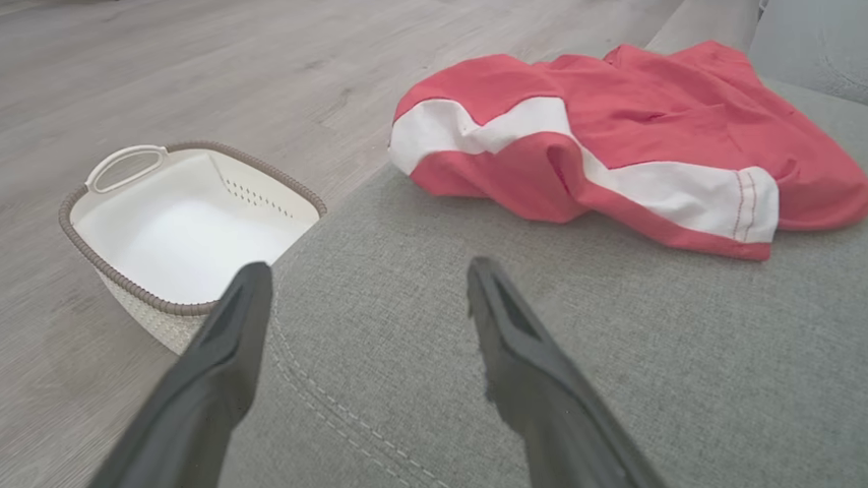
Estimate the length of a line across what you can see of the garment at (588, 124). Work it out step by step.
True span ≈ 24.4 cm
Edges: (410, 90), (867, 178)
Span in pixels = √((867 - 410)² + (178 - 90)²) = 465 px
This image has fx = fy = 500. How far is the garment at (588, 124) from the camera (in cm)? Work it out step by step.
Depth = focal length · true span / span in pixels = 500 · 24.4 / 465 = 26.2 cm
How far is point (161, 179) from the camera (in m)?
0.707
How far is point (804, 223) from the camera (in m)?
0.233
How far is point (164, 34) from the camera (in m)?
1.426
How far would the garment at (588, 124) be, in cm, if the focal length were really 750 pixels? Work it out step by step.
Depth = focal length · true span / span in pixels = 750 · 24.4 / 465 = 39.4 cm
